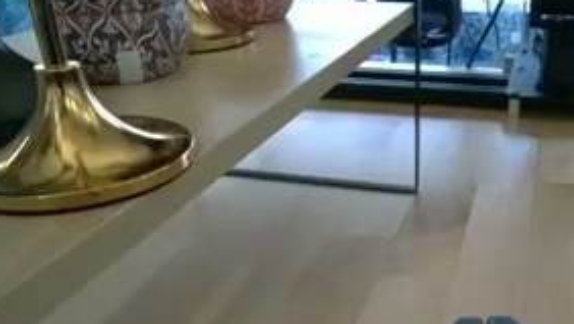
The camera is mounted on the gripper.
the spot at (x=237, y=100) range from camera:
286 mm.
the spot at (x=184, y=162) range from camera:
213 mm.
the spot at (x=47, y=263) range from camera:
168 mm.
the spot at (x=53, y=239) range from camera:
179 mm.
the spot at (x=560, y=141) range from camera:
616 mm.
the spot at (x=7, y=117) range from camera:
240 mm.
